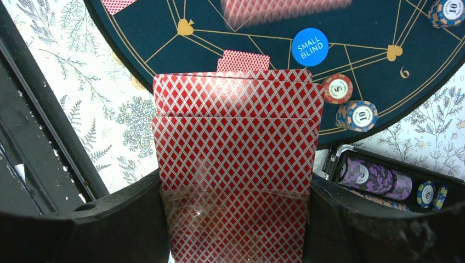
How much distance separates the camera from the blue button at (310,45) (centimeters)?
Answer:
31.8 cm
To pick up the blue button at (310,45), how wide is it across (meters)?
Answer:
0.050 m
